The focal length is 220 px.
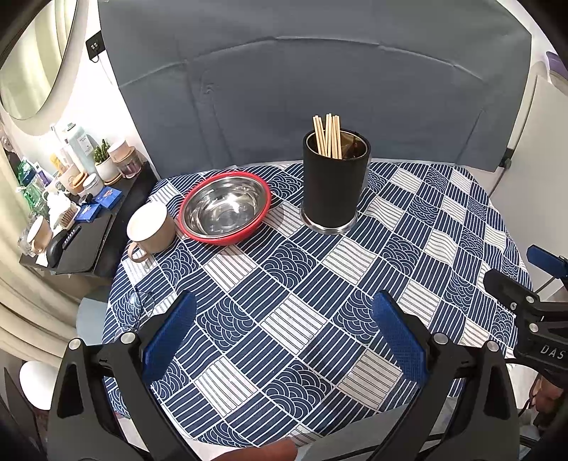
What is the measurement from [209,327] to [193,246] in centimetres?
16.8

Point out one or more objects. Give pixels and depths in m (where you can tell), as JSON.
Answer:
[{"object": "cluttered black side shelf", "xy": [91, 241]}, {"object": "black cylindrical holder", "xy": [334, 192], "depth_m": 0.333}, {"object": "grey backdrop", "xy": [320, 78], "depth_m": 0.367}, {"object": "red-rimmed steel bowl", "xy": [225, 209], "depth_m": 0.436}, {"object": "beige mug", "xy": [151, 227], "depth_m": 0.361}]

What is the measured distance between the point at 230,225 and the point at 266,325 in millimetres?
205

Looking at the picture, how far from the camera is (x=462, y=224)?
0.393 metres

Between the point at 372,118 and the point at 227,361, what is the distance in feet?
1.872

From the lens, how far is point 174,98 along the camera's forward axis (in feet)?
1.254

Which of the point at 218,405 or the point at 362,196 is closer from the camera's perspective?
the point at 218,405

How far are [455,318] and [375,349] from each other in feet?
0.541

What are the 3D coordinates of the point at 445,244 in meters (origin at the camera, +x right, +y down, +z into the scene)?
(0.335, 0.027, 0.361)

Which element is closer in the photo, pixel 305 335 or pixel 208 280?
pixel 305 335

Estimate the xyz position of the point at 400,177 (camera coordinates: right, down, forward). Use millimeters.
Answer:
(306, -140, 498)

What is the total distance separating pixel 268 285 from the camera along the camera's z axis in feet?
1.148

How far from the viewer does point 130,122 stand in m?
0.410

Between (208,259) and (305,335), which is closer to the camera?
(305,335)

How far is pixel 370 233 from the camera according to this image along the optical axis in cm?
39.8

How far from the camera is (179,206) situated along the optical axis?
482 mm

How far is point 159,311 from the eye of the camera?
32.4 cm

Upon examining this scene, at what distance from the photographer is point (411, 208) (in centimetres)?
43.3
